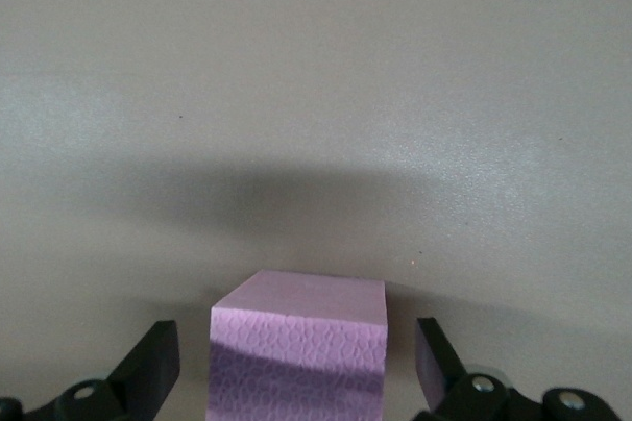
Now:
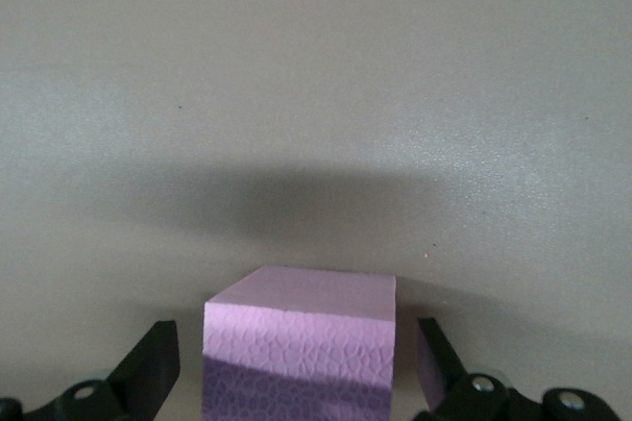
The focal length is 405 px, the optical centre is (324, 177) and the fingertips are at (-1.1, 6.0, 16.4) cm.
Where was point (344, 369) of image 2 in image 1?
[341, 368]
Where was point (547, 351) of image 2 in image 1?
[521, 351]
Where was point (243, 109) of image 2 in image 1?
[242, 119]
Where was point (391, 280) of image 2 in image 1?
[381, 286]
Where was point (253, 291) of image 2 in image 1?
[255, 296]
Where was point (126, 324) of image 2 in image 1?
[126, 323]
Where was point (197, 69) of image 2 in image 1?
[198, 79]
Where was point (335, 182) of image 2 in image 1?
[328, 191]
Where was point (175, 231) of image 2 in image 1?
[174, 236]
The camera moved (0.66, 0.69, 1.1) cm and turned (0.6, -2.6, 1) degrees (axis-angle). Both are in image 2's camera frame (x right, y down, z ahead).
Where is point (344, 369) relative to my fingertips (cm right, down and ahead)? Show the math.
Match in image 1: (341, 368)
Lens distortion: small
Without the rotation = (341, 368) rotated by (-0.6, 2.6, -1) degrees = (363, 373)
Disparity in x = 363 - 344 = 19 px
Pixels from centre = 363 - 324 = 39 px
Depth = (focal length * move right - pixels from centre * move ahead) / disparity = (405 * 0.66 - 39 * 1.1) / 19 = (267.3 - 42.9) / 19 = 224.4 / 19 = 11.8 cm
Right of the camera = (x - centre x) * depth / focal length = (344 - 324) * 11.8 / 405 = 0.6 cm
Down from the camera = (y - centre y) * depth / focal length = (369 - 177) * 11.8 / 405 = 5.6 cm
Offset = (right, down, depth) - fingertips = (0.6, 5.6, 11.8) - (-1.1, 6.0, 16.4) = (1.7, -0.4, -4.6) cm
Is that point where the fingertips would close? maybe
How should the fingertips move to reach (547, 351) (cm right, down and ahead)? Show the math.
Match in image 1: (521, 351)
Lens distortion: small
Without the rotation = (521, 351) rotated by (-0.6, 2.6, -1) degrees = (548, 357)
Disparity in y = 357 - 351 = 6 px, too small to triangulate
Depth by eye ~ 16.7 cm
Right of the camera ~ 9.3 cm
Down from the camera ~ 7.3 cm
Offset = (right, down, depth) - fingertips = (9.3, 7.3, 16.7) - (-1.1, 6.0, 16.4) = (10.4, 1.3, 0.3) cm
Is that point where the fingertips would close? no
